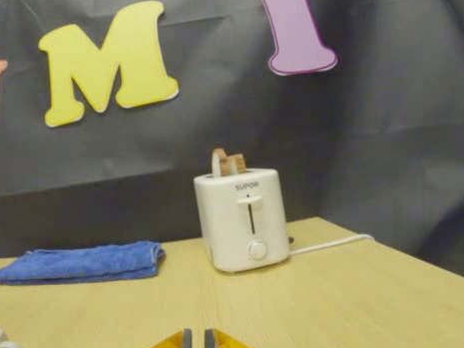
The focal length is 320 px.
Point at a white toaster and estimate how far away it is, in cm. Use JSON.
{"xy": [241, 198], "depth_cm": 48.5}
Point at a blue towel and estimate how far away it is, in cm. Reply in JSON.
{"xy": [106, 263], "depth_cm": 55.4}
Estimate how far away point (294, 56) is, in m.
0.654
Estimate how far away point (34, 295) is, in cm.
47.7
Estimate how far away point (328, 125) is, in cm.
68.7
